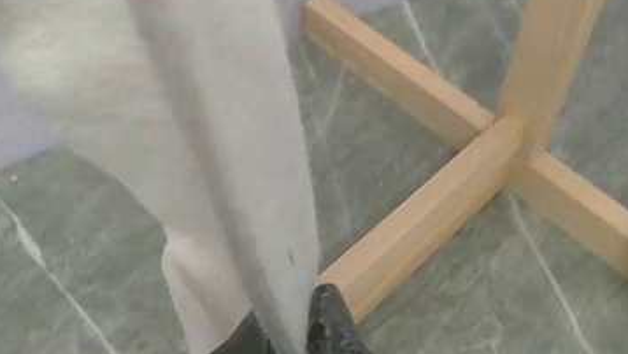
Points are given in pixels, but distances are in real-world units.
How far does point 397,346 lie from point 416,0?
216mm

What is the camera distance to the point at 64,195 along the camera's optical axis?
35.5 centimetres

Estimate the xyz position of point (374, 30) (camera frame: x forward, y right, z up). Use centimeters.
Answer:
(38.8, 3.1, 7.4)

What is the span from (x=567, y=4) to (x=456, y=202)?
91mm

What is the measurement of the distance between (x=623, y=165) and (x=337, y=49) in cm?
15.6

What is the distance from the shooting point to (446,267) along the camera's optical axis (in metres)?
0.331

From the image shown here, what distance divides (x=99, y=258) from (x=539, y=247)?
19.5 cm

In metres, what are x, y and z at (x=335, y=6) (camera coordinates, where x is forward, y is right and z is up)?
(0.399, 0.012, 0.089)

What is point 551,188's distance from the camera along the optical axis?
33.2 cm

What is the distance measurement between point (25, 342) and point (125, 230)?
6.4cm

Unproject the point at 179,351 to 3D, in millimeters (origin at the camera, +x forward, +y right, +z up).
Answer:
(308, -54, -71)

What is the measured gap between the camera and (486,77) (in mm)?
402

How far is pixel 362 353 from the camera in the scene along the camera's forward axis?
0.340ft

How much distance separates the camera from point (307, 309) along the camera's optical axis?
0.396ft

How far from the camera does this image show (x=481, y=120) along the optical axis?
0.349 meters

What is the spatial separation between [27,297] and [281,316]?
0.249 m

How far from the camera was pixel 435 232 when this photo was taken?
0.316 meters

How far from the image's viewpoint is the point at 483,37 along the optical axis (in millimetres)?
421
